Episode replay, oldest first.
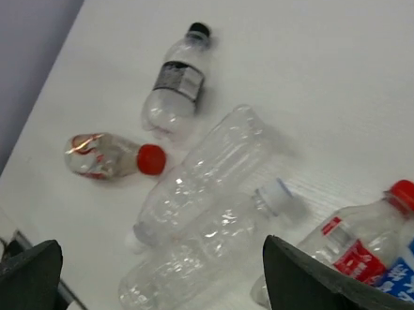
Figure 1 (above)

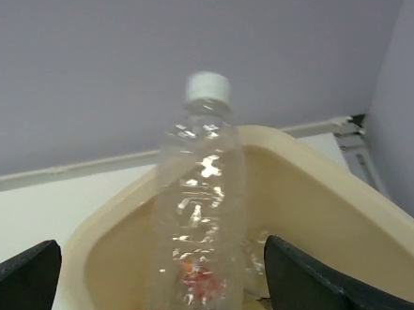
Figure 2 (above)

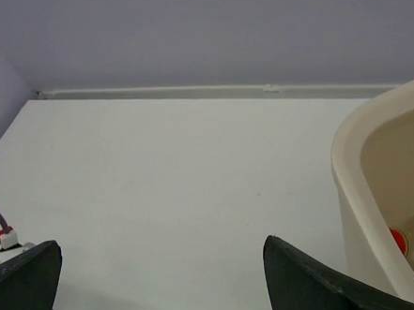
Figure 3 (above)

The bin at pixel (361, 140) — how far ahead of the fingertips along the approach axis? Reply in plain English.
Estimated 8.3 centimeters.

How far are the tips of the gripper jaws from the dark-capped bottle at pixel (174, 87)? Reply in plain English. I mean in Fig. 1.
approx 32.3 centimeters

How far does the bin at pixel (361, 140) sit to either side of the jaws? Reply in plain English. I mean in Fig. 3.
Something like 11.4 centimeters to the right.

